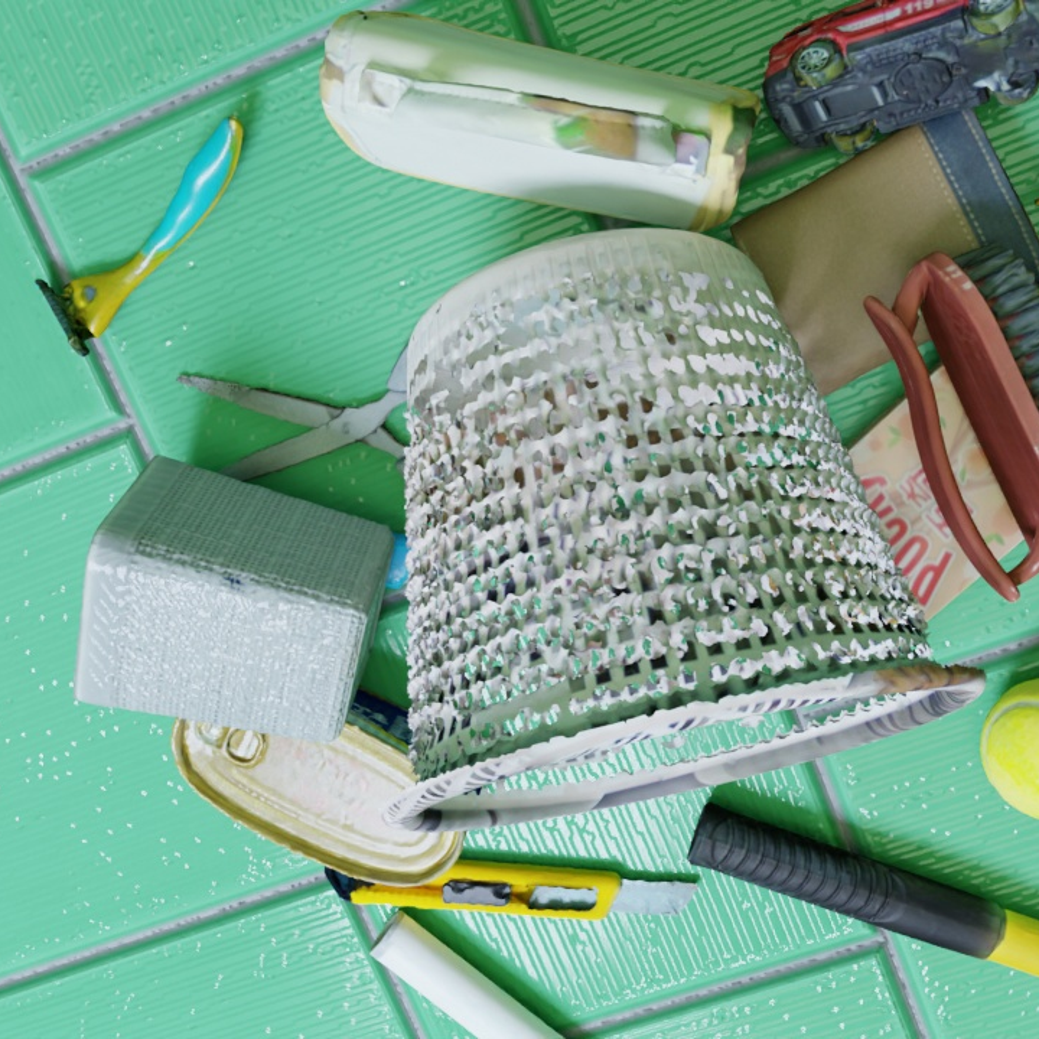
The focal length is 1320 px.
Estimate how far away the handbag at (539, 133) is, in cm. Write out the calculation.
Edges: (321, 72), (744, 169)
True span parallel to the image plane ≈ 16.6 cm
Span in pixels = √((744 - 321)² + (169 - 72)²) = 434 px
Depth = focal length × true span / span in pixels = 1320 × 16.6 / 434 = 50.5 cm
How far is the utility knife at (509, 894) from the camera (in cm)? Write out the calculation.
Edges: (325, 875), (688, 901)
True span parallel to the image plane ≈ 18.4 cm
Span in pixels = √((688 - 325)² + (901 - 875)²) = 364 px
Depth = focal length × true span / span in pixels = 1320 × 18.4 / 364 = 66.7 cm
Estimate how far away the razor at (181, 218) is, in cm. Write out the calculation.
Edges: (235, 118), (57, 321)
True span parallel to the image plane ≈ 12.3 cm
Span in pixels = √((235 - 57)² + (321 - 118)²) = 270 px
Depth = focal length × true span / span in pixels = 1320 × 12.3 / 270 = 60.1 cm
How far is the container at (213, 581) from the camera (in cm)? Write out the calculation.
Edges: (85, 559), (369, 644)
True span parallel to the image plane ≈ 13.3 cm
Span in pixels = √((369 - 85)² + (644 - 559)²) = 296 px
Depth = focal length × true span / span in pixels = 1320 × 13.3 / 296 = 59.3 cm
